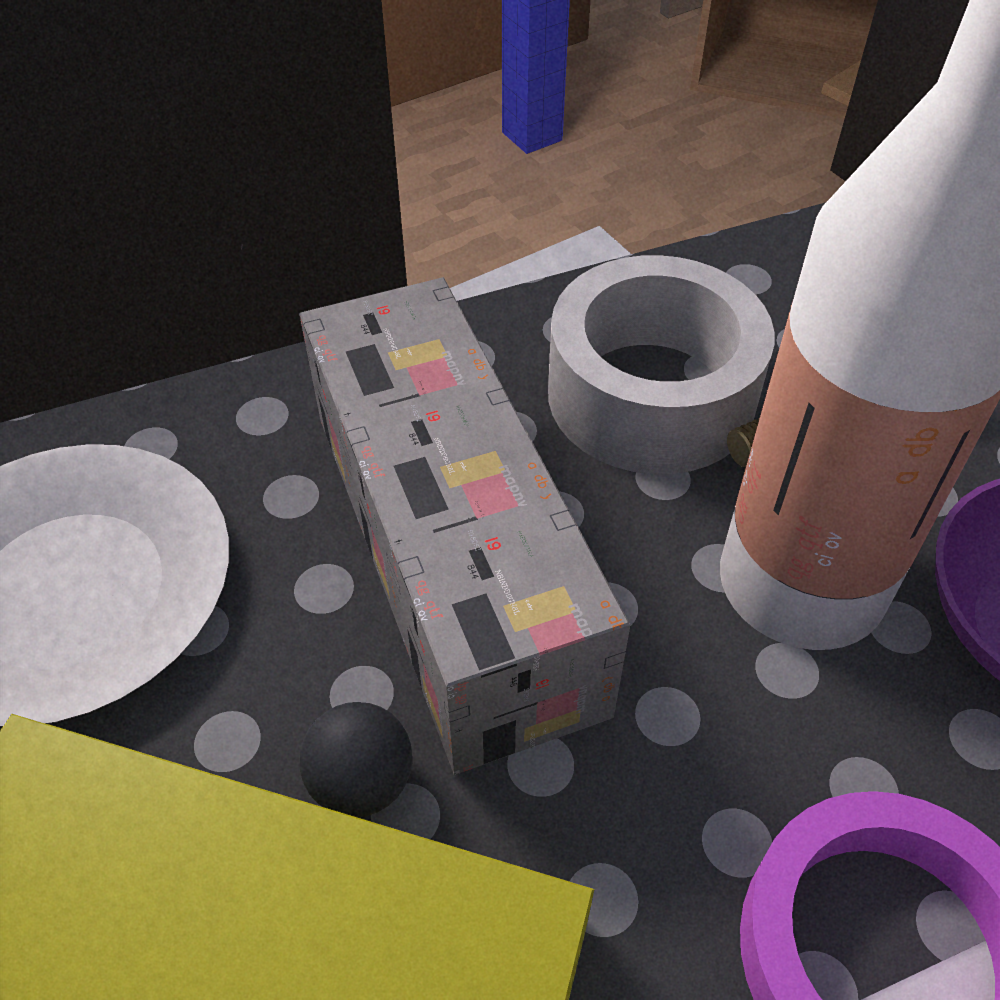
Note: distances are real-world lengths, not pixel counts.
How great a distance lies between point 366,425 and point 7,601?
18.2 cm

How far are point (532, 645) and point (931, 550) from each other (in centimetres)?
22.4

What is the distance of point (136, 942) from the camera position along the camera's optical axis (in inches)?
13.59

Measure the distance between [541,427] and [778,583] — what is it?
158mm

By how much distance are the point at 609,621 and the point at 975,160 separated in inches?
7.36

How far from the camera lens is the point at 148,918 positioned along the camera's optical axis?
350mm

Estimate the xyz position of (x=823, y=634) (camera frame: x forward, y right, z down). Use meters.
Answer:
(0.446, 0.137, 0.057)

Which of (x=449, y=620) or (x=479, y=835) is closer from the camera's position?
(x=449, y=620)

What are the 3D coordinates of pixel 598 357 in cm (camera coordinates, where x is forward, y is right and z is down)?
(50.0, 4.7, -6.8)

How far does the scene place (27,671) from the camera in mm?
445

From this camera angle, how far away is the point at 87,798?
1.233ft

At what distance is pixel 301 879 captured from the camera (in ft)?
1.17

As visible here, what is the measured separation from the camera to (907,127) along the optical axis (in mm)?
304

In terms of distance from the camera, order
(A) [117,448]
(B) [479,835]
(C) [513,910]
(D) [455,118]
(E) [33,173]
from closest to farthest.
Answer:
1. (C) [513,910]
2. (B) [479,835]
3. (A) [117,448]
4. (E) [33,173]
5. (D) [455,118]

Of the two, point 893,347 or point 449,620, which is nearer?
point 893,347

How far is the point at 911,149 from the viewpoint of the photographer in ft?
0.99

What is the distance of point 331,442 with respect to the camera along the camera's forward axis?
0.52 meters
